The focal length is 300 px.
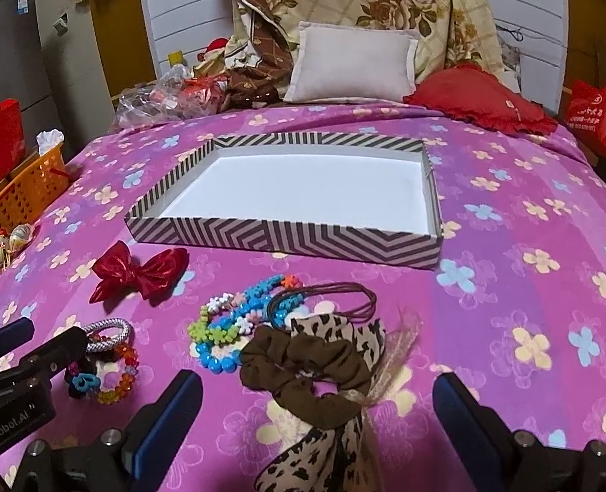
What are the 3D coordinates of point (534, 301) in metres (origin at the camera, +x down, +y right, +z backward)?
(0.040, 0.197, -0.198)

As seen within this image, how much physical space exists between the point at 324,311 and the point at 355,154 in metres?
0.281

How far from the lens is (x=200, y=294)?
9.64 inches

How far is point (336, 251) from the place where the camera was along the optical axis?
9.91 inches

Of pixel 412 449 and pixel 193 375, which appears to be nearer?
pixel 193 375

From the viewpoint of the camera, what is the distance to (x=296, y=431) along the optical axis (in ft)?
0.492

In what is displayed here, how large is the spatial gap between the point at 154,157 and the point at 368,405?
0.616 meters

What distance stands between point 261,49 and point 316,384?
3.439 ft

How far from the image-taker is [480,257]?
0.245 m

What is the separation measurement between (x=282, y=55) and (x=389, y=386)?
1062mm

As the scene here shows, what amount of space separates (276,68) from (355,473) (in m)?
1.055

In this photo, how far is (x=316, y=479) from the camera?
0.114 meters

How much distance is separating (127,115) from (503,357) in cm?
111.8

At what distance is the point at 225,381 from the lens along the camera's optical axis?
0.180 m

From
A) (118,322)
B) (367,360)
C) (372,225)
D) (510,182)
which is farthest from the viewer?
(510,182)

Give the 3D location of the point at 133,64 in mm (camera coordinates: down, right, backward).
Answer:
(-913, -814, -1091)

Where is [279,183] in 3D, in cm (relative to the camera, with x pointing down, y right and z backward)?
(-7.9, -3.0, -37.5)

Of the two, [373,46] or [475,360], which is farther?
[373,46]

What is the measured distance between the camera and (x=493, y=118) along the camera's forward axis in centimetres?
54.8

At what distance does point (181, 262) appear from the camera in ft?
0.899

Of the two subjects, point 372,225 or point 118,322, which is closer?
point 118,322

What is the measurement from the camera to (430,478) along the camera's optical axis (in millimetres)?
116

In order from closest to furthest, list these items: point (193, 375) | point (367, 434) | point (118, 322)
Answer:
point (193, 375), point (367, 434), point (118, 322)
